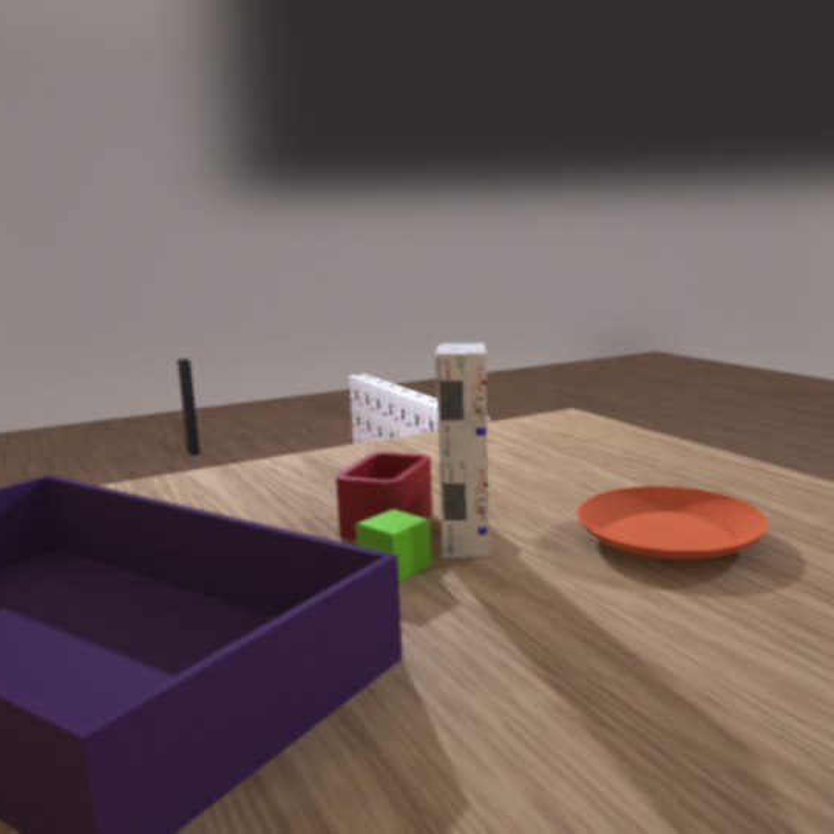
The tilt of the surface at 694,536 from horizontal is 0 degrees.
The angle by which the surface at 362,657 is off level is 90 degrees.
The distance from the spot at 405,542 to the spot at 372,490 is 8 cm.
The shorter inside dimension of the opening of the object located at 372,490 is 4 cm.
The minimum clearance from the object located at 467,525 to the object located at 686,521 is 7 cm.
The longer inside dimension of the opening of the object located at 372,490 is 7 cm.
